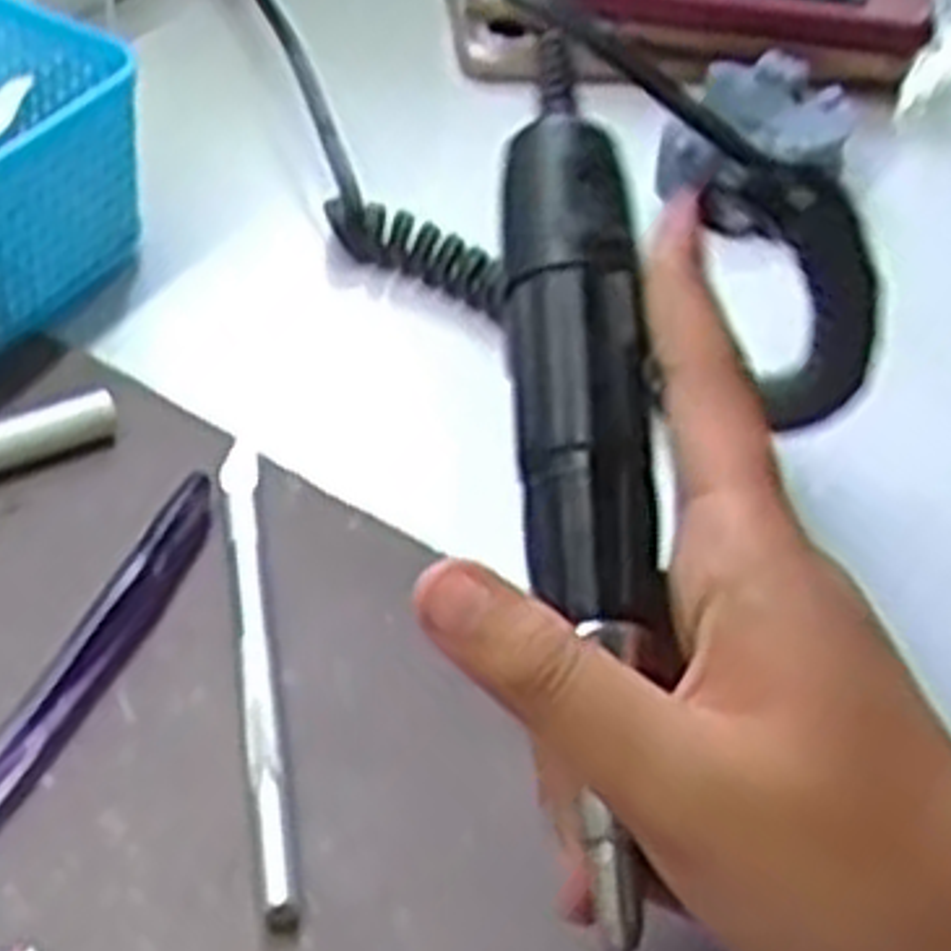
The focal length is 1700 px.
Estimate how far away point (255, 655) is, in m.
0.377
